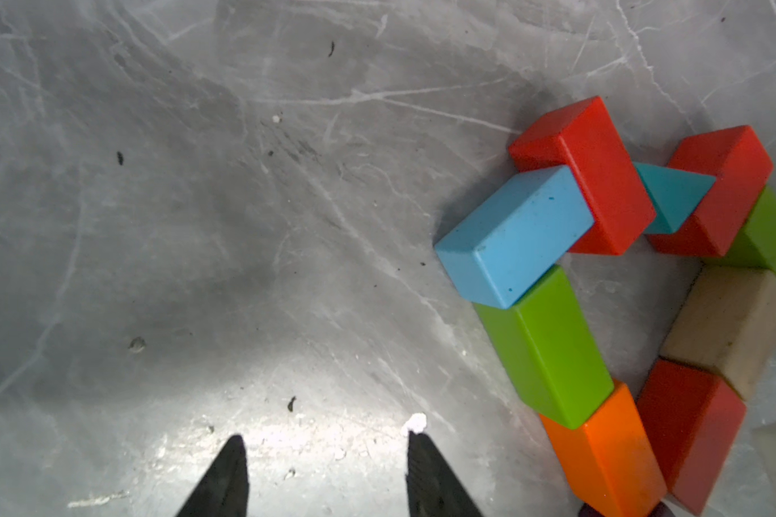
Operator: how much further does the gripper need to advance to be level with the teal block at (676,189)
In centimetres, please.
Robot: Roughly 10.4 centimetres ahead of the tips.
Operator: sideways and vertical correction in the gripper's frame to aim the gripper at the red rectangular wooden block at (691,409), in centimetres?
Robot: You'd move 17.8 centimetres to the right and 7.2 centimetres down.
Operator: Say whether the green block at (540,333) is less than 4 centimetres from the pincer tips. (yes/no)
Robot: no
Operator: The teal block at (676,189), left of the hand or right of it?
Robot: Going by the photo, right.
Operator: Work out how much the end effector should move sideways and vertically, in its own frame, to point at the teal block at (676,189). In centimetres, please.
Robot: Aligning the claw with the teal block at (676,189) in the gripper's own frame takes 15.7 centimetres to the right and 2.7 centimetres up.
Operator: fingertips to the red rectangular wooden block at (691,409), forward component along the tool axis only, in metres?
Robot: Roughly 0.072 metres ahead of the tips.
